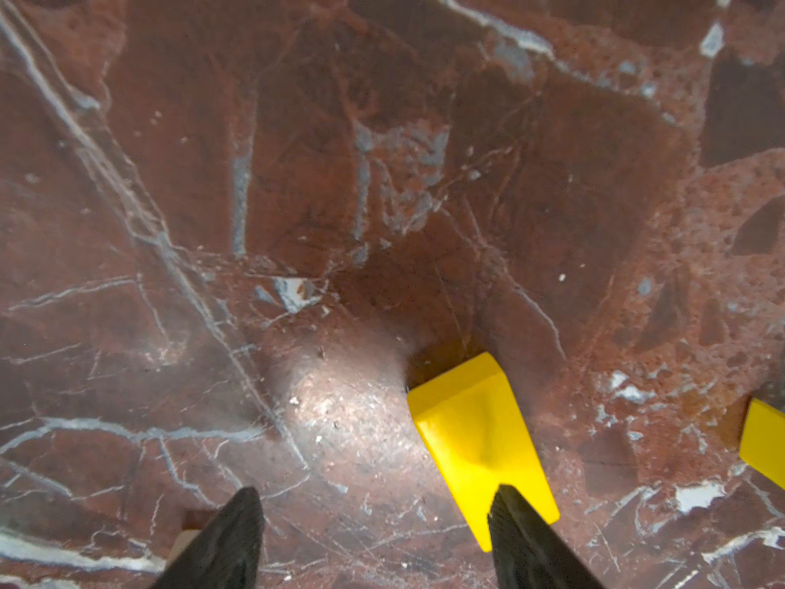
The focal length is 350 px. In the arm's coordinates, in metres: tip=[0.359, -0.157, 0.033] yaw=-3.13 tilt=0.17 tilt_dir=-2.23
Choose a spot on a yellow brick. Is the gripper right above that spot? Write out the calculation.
Yellow brick: pixel (474, 429)
Going straight down, the gripper lands at: (370, 445)
Offset right in the image ≈ 0.029 m
Offset up in the image ≈ 0.015 m
Image right, in the arm's axes = (cos(yaw), sin(yaw)) = (cos(-3.13), sin(-3.13)) = (-1.000, -0.012)
Image up, in the arm's axes = (-sin(yaw), cos(yaw)) = (0.012, -1.000)
Move = offset right · image right + offset up · image up = 0.029 · (-1.000, -0.012) + 0.015 · (0.012, -1.000) = (-0.029, -0.015) m
Goal = tip + move = (0.359, -0.157) + (-0.029, -0.015) = (0.330, -0.172) m
Length of the move = √((-0.029)² + (-0.015)²) = 0.033 m
Lined up (within 0.02 m)? 0.033 ≥ 0.02, so no
